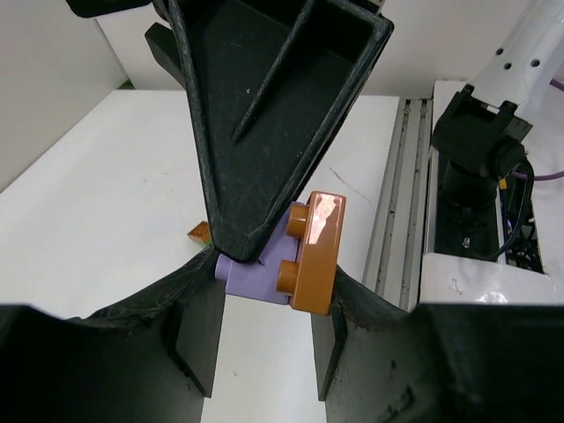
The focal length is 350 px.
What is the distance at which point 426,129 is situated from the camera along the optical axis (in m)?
0.598

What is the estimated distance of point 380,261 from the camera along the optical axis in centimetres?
44.0

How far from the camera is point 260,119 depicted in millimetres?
103

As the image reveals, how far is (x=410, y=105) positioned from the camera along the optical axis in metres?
0.655

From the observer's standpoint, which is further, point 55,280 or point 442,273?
point 55,280

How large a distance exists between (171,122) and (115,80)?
272 mm

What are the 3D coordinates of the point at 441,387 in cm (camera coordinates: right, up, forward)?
(1.6, -1.7, 3.4)

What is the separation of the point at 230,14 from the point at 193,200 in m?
0.465

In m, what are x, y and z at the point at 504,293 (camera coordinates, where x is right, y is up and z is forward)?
(0.242, -0.086, 0.373)

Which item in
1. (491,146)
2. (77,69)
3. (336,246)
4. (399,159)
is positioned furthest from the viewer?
(77,69)

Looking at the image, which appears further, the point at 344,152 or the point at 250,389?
the point at 344,152

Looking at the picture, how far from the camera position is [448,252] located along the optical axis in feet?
1.358

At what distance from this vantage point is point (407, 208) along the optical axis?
0.491 m

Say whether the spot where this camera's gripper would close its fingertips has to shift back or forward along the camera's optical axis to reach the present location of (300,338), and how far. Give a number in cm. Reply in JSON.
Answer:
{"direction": "forward", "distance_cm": 23.4}

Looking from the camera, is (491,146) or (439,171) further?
(439,171)

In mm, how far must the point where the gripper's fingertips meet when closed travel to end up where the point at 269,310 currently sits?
279

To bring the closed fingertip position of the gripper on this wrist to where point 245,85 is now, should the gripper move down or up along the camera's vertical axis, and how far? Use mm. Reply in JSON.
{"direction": "up", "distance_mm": 56}

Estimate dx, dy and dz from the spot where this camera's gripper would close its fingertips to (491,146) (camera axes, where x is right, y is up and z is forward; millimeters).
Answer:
(217, 85, 196)

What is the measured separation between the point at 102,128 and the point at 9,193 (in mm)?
218

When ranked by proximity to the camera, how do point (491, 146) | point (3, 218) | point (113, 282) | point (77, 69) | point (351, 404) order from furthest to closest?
point (77, 69) → point (3, 218) → point (113, 282) → point (491, 146) → point (351, 404)

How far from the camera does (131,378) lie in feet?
0.189

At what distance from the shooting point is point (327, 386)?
0.089 m

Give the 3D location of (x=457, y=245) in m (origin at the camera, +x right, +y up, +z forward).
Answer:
(0.213, -0.037, 0.417)

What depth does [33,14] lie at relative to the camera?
2.143ft

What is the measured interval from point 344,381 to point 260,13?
0.106 meters

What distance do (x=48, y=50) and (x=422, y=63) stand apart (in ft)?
2.409

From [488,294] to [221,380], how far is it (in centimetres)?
30.4
